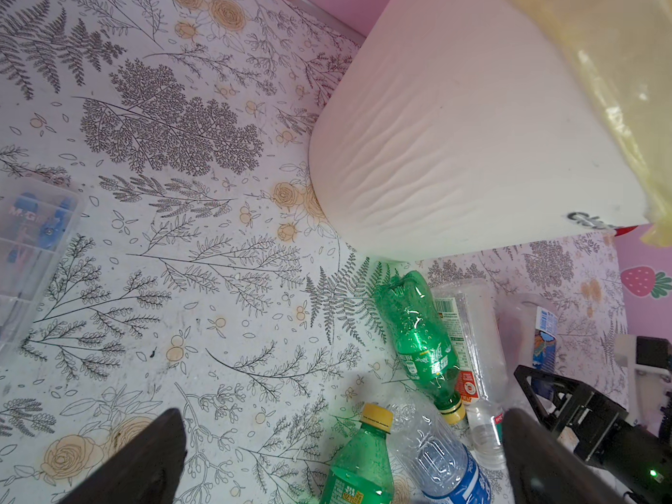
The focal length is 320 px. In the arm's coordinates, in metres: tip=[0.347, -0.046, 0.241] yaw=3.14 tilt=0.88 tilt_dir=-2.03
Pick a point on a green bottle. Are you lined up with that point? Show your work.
Green bottle: pixel (358, 493)
Going straight down, the gripper lands at: (218, 376)
Gap right in the image ~ 0.114 m
Gap up in the image ~ -0.089 m
Image right, in the arm's axes = (cos(yaw), sin(yaw)) = (cos(3.14), sin(3.14)) = (-1.000, 0.002)
Image up, in the arm's axes = (-sin(yaw), cos(yaw)) = (-0.002, -1.000)
Move = gap right * image right + gap up * image up = 0.114 * (-1.000, 0.002) + (-0.089) * (-0.002, -1.000) = (-0.114, 0.089) m
Goal = tip + move = (0.347, -0.046) + (-0.114, 0.089) = (0.233, 0.043) m
Length of the move = sqrt((-0.114)**2 + 0.089**2) = 0.145 m
Lined up (within 0.02 m)? 0.145 >= 0.02, so no
